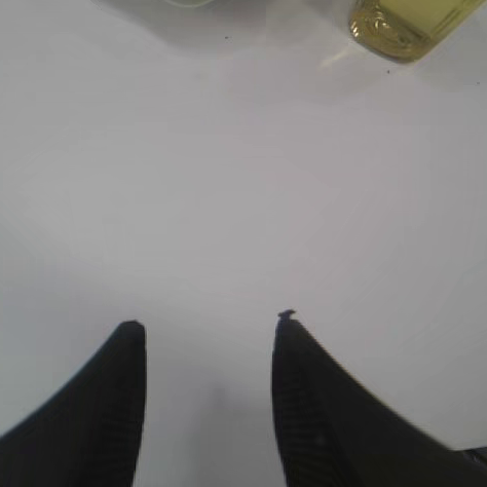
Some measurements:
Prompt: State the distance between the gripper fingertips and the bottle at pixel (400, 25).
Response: ~29.6 centimeters

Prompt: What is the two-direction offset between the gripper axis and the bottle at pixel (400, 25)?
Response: 12.6 centimeters right and 7.4 centimeters up

